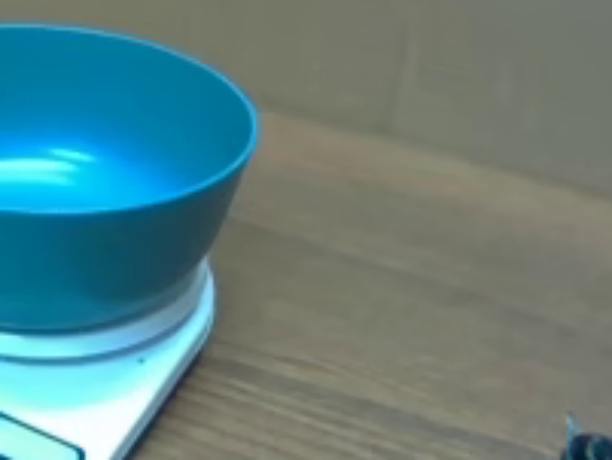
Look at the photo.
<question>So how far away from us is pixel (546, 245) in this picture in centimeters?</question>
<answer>56.6 cm.</answer>
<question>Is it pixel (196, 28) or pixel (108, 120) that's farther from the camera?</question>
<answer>Pixel (196, 28).</answer>
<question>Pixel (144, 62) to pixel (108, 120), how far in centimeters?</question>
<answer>3.3 cm.</answer>
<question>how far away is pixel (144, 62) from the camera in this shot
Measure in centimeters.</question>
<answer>43.2 cm.</answer>
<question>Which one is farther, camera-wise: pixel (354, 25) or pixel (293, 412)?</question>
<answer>Pixel (354, 25).</answer>
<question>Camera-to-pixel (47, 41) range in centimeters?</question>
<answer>43.0 cm.</answer>
